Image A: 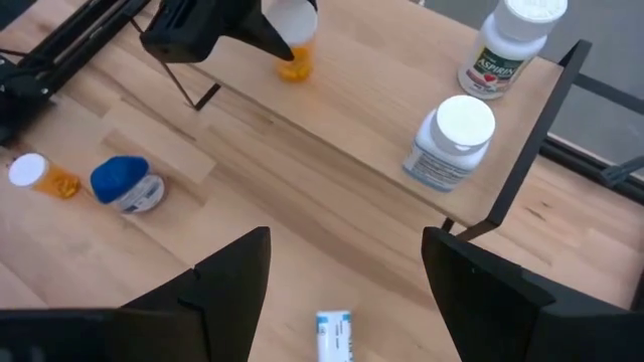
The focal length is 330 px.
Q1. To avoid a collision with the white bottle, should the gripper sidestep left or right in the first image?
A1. left

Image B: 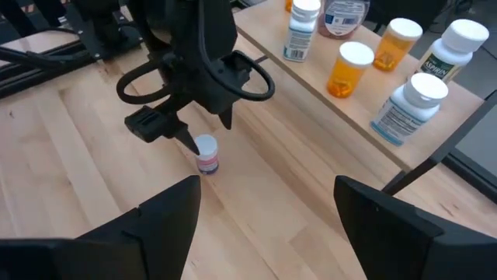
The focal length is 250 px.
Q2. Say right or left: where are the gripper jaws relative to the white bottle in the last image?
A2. left

